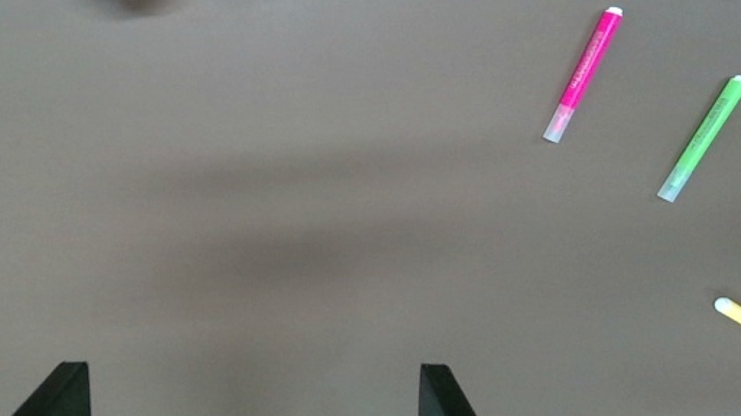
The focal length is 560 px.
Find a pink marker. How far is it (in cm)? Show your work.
Pixel: (582, 74)
Opposite edges: (550, 141), (616, 8)
Span in the image = sqrt((616 - 550)^2 + (141 - 8)^2) = 148 px
Real span: about 13.2 cm
Distance = focal length * real span / span in the image = 560 * 13.2 / 148 = 49.9 cm
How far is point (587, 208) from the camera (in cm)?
55.8
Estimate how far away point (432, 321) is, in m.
0.592
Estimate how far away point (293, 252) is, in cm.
57.4
